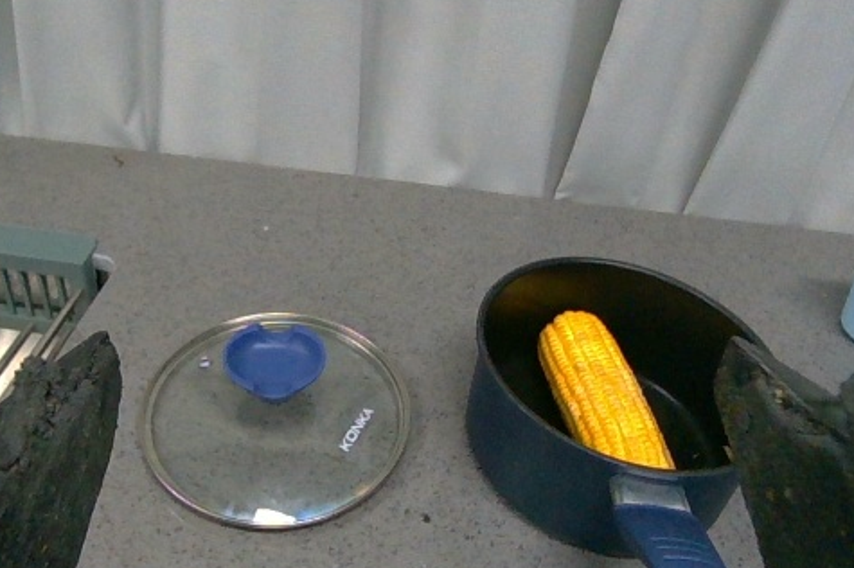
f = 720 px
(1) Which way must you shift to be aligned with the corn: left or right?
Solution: right
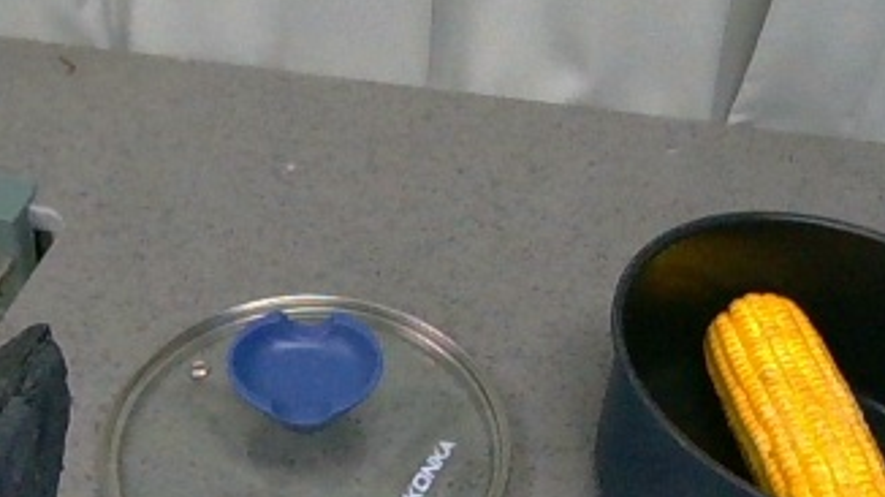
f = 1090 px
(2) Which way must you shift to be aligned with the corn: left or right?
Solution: right
